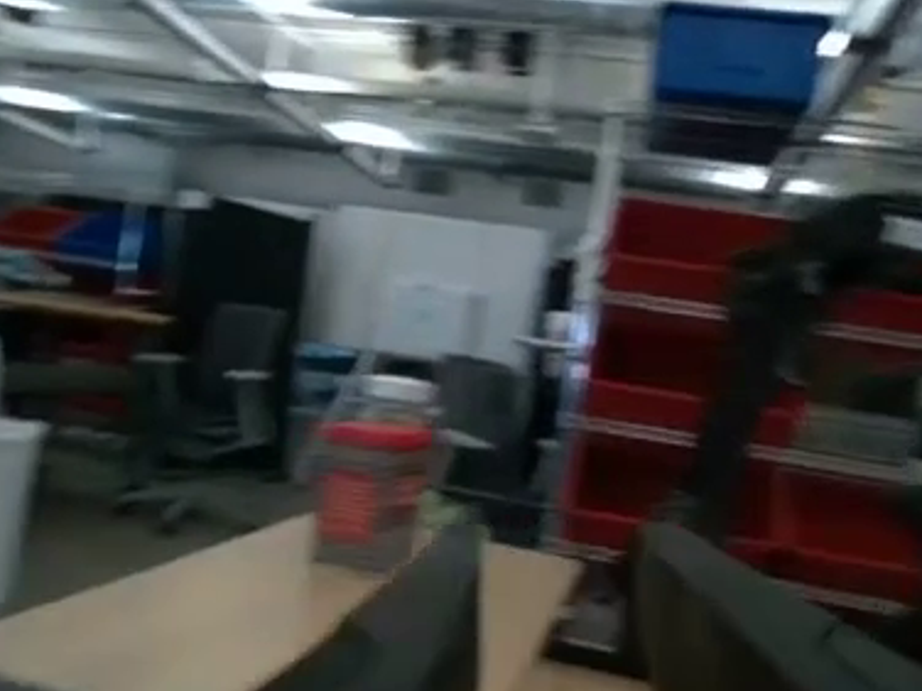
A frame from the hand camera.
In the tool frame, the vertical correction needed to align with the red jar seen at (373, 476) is 123 millimetres down.
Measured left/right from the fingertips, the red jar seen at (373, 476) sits 80 millimetres left.
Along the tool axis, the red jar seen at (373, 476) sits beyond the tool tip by 311 millimetres.
